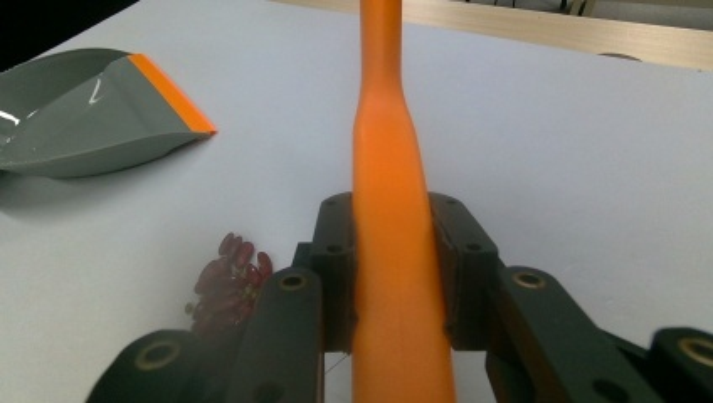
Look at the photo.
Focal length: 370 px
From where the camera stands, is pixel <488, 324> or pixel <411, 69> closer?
It looks like pixel <488, 324> is nearer.

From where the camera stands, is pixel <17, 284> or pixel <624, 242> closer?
It looks like pixel <624, 242> is nearer.

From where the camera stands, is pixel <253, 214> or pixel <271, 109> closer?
It looks like pixel <253, 214> is nearer.

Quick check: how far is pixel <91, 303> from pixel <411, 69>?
roughly 267 millimetres

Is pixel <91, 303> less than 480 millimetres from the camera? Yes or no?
yes

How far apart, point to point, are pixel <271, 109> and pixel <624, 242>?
244 millimetres or so.

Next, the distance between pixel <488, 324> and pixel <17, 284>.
261 millimetres or so.

